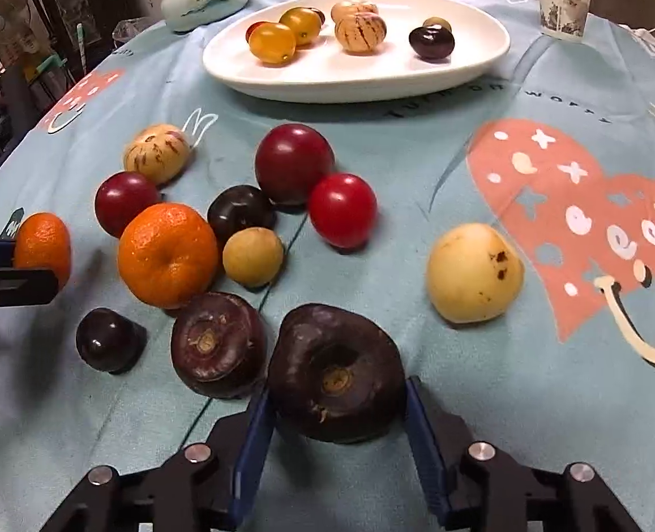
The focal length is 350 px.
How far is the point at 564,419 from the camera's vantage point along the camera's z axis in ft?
0.332

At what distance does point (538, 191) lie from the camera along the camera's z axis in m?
0.156

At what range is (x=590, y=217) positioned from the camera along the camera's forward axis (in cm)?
14.4

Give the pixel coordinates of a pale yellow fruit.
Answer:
[475,273]

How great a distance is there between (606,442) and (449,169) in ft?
0.494

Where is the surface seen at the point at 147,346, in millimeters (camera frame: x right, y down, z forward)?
(-85, 36, 146)

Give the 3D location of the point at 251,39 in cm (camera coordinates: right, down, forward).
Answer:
(-6.5, -19.1, 24.3)

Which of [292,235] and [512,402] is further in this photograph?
[292,235]

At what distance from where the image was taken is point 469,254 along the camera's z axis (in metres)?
0.108

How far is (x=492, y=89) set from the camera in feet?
0.693

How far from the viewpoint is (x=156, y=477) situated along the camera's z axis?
61 millimetres

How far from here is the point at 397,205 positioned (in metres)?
0.163

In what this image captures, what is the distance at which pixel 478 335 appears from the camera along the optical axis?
0.415 feet

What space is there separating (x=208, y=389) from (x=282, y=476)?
42 mm

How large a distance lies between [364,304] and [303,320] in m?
0.037

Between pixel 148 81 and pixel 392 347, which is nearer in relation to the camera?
pixel 392 347

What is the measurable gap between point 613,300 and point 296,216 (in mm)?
160

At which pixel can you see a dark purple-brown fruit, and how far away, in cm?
(338, 373), 10.8 cm

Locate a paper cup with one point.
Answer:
(564, 5)

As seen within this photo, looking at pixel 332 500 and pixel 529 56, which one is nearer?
pixel 332 500

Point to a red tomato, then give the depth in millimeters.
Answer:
(343, 210), 142 millimeters
